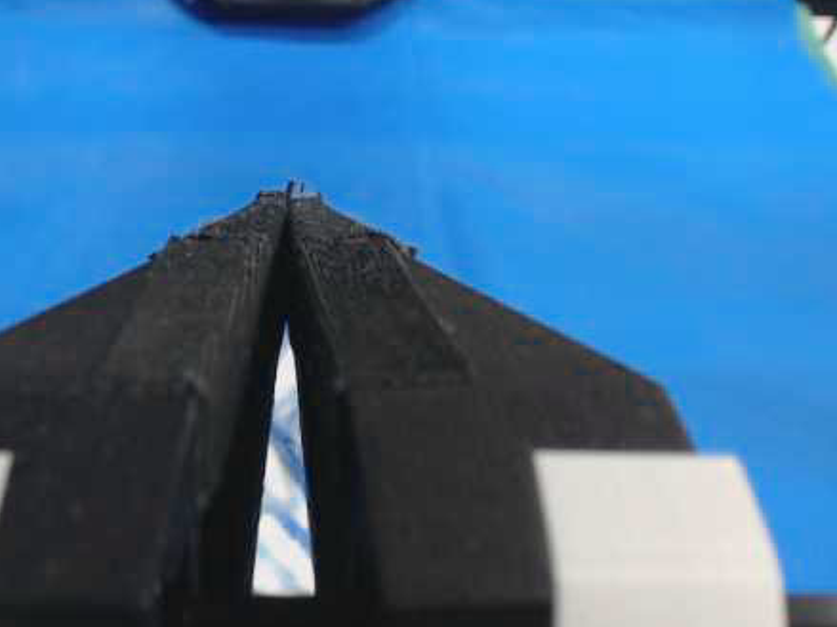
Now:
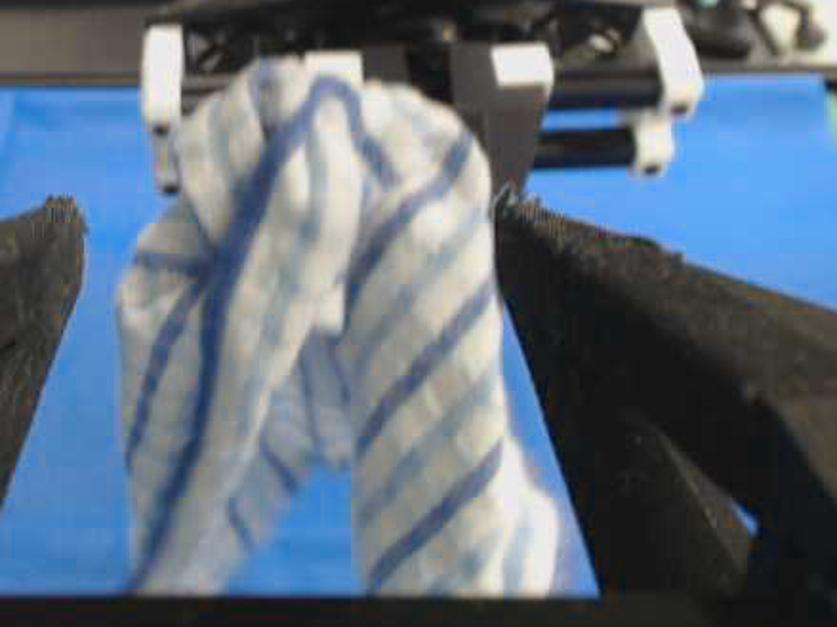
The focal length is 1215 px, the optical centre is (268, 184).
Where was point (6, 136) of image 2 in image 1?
out of view
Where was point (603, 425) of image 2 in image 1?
on the gripper
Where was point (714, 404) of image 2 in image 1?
on the gripper
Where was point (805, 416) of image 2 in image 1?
on the gripper
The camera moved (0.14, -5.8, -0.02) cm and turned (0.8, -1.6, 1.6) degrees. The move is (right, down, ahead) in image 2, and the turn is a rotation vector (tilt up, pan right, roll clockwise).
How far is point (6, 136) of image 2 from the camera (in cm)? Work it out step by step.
Match in image 1: out of view, so can't triangulate
Depth ≈ 75.7 cm
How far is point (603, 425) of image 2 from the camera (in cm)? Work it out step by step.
Match in image 1: it moves with the camera, so can't triangulate
Depth ≈ 13.6 cm
